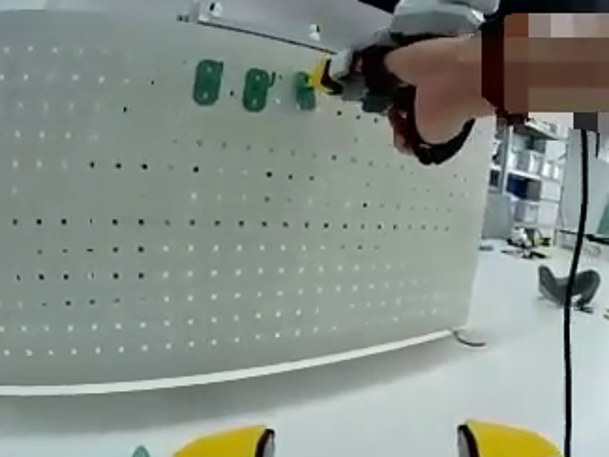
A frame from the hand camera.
In the comparison between the table at (370, 405) and the spot at (57, 51), the closer to the camera is the spot at (57, 51).
In this image, the depth of the pegboard at (163, 214) is roughly 367 mm.
The spot at (289, 147) sits 416 mm from the camera.
Subtracting the depth of the spot at (533, 38) from that of the spot at (126, 47) gives 151 mm.
Comparing the spot at (310, 429) and the spot at (519, 369), the smaller distance from the camera belongs to the spot at (310, 429).
The straight-line distance between the pegboard at (163, 214) and the table at (370, 405) is 291 mm.
From the spot at (289, 147) to the spot at (126, 47) it is 200 mm.
A straight line from the spot at (394, 353) to the spot at (57, 51) would be 550 mm long.
